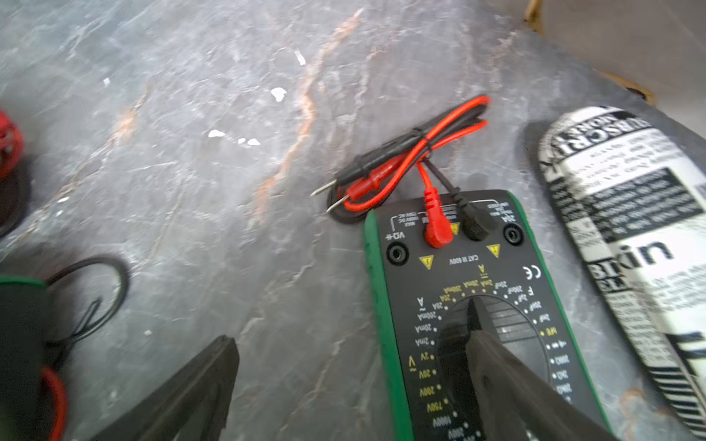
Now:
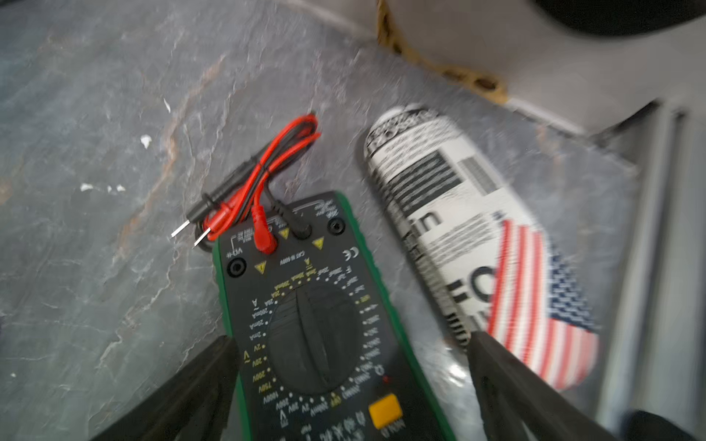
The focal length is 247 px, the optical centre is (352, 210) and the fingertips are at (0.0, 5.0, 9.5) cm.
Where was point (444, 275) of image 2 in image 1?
[671, 322]
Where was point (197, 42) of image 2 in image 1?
out of view
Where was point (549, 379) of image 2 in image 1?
out of view
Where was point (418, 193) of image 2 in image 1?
[640, 216]
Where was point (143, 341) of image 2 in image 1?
[288, 323]
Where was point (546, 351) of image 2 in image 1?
out of view
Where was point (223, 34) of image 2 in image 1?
out of view
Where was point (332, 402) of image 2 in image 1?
out of view
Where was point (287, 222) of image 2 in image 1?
[461, 216]
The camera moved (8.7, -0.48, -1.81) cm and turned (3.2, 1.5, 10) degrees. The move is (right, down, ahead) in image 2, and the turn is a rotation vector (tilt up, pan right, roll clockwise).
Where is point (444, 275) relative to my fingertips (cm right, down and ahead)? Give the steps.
In image 1: (671, 322)
Lens distortion: small
Corrected for the turn = (671, 322) rotated by (-3.2, -1.5, -10) degrees = (676, 278)
Disparity in x = 676 − 444 = 232 px
Pixels from centre = 676 − 352 = 324 px
Depth = (focal length × move right − pixels from centre × move ahead) / disparity = (247 × 8.7 − 324 × (-1.81)) / 232 = (2148.9 − (-586.44)) / 232 = 2735.34 / 232 = 11.8 cm
Right of the camera ≈ 4.4 cm
Down from the camera ≈ 2.9 cm
From the fingertips = (right, down, depth) − fingertips = (4.4, 2.9, 11.8) − (0.0, 5.0, 9.5) = (4.4, -2.1, 2.3) cm
Between the fingers? no
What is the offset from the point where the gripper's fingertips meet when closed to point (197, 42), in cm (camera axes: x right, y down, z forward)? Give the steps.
In image 1: out of view, so can't triangulate
Estimated depth ≈ 21.6 cm
Right of the camera ≈ -13.6 cm
Down from the camera ≈ -13.8 cm
From the fingertips = (right, down, depth) − fingertips = (-13.6, -13.8, 21.6) − (0.0, 5.0, 9.5) = (-13.6, -18.8, 12.1) cm
Between the fingers? no
